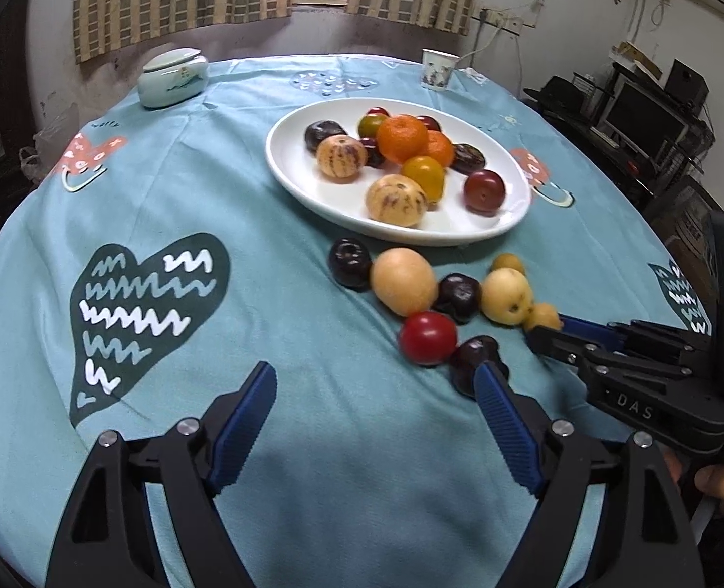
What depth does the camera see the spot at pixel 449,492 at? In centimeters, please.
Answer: I'd say 13.0 centimeters.
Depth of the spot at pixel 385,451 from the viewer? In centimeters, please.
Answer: It's roughly 14.3 centimeters from the lens.
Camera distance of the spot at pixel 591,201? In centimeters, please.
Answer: Approximately 32.6 centimeters.
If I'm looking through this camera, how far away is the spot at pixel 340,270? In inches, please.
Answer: 7.4 inches from the camera.
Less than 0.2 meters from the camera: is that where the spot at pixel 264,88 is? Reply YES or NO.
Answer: NO
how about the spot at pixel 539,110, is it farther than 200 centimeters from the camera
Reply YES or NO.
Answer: NO
